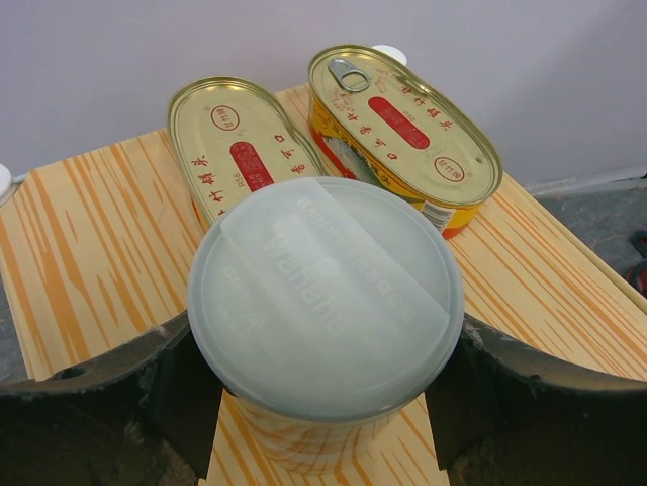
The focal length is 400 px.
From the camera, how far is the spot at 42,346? 18.3 centimetres.
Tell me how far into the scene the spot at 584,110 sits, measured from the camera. 55.7 centimetres.
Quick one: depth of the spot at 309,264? 9.0 centimetres.
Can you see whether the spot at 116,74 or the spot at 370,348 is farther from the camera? The spot at 116,74.
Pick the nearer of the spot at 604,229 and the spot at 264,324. The spot at 264,324.
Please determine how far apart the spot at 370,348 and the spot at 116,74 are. 42.9 centimetres.
